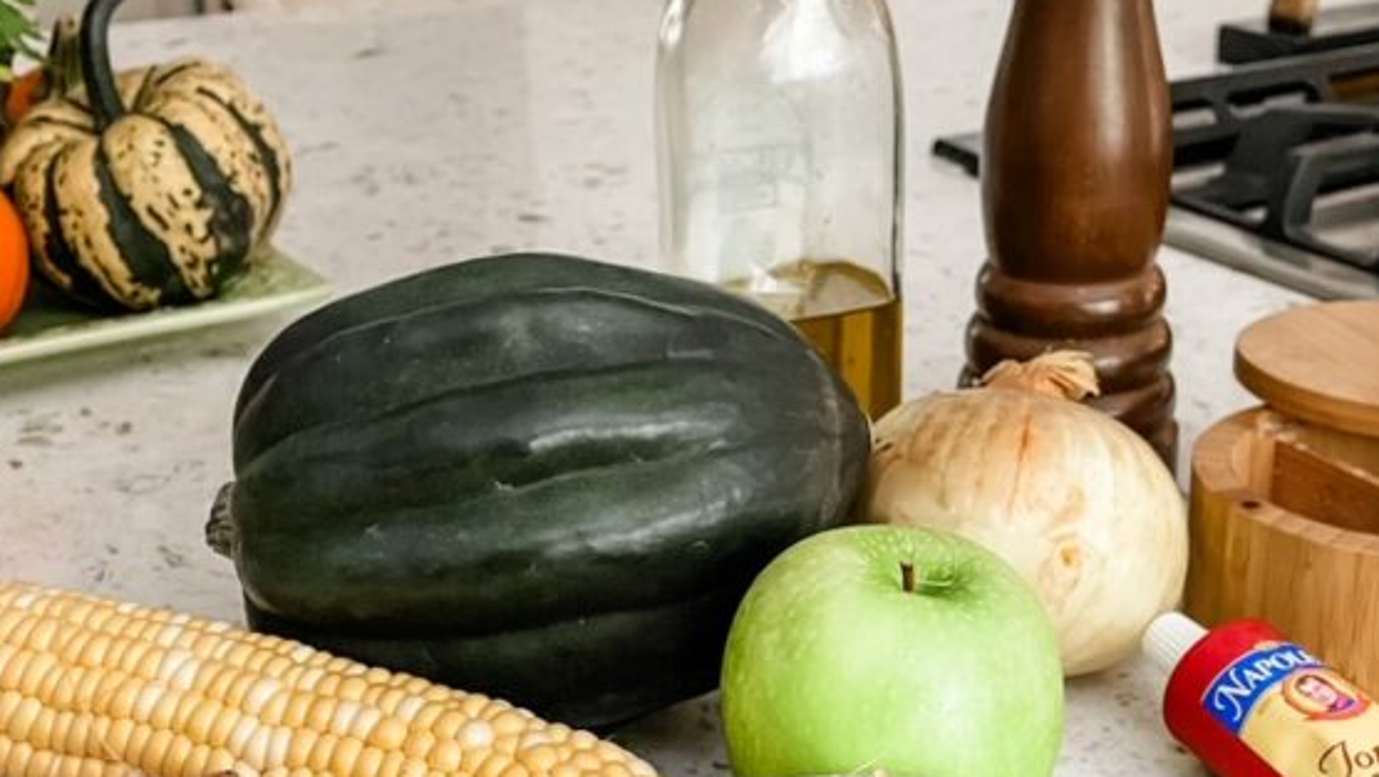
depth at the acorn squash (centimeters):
65.4
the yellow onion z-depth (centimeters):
68.5
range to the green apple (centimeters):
61.0
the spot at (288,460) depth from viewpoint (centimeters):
66.3
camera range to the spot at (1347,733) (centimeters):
63.7
